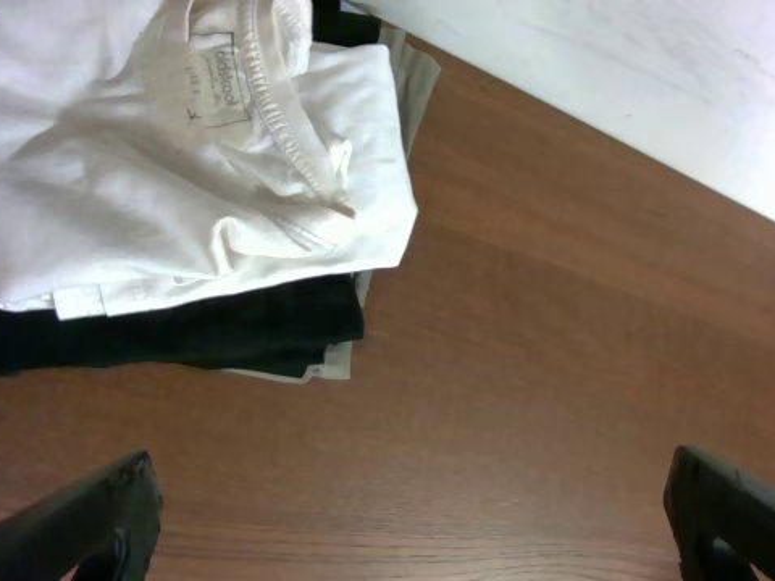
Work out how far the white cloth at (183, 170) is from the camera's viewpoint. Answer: 25.6 centimetres
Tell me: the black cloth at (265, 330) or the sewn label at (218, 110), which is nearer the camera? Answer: the sewn label
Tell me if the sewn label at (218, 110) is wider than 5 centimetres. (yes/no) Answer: no
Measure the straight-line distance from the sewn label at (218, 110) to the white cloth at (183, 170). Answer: 3.6 centimetres
